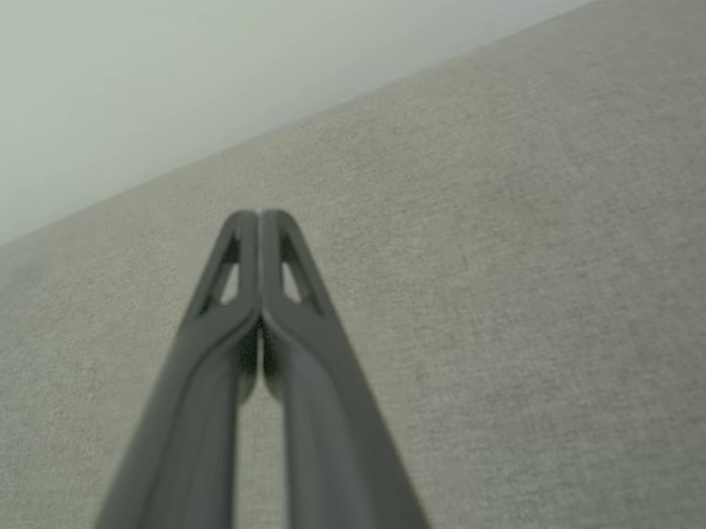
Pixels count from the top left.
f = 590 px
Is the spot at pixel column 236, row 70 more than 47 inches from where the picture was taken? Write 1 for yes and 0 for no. 0
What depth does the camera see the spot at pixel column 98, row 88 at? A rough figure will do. 66 centimeters
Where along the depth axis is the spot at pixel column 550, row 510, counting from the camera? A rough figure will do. 22 centimeters
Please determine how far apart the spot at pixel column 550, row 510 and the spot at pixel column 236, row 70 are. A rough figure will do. 57 centimeters
